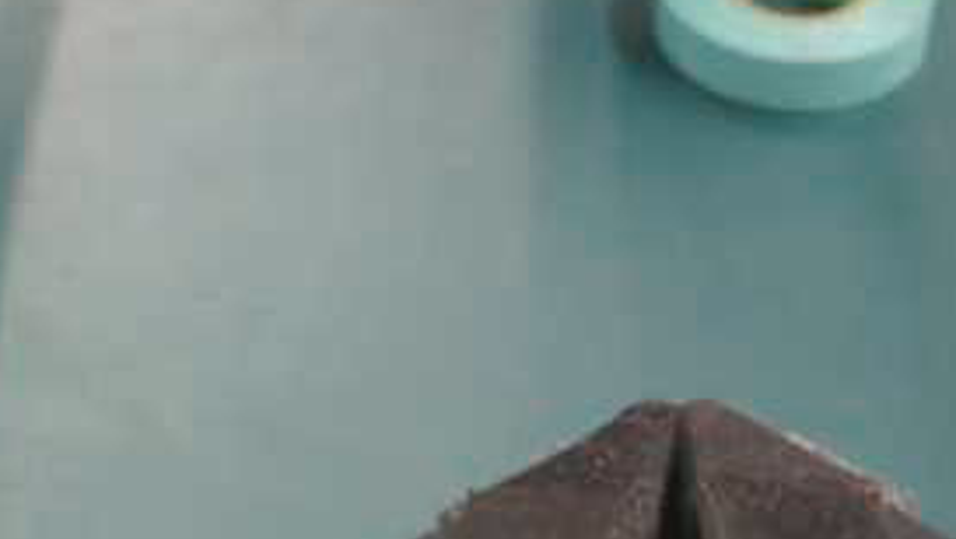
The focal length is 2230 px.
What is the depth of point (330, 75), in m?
0.424
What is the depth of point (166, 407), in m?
0.359
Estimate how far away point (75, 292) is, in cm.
37.8
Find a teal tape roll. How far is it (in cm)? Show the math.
Location: (793, 5)
Endpoints: (656, 7), (933, 7)
Size in pixels = 933 − 656 = 277 px
Actual size ≈ 5.4 cm
Depth = focal length × actual size / size in pixels = 2230 × 5.4 / 277 = 43.5 cm
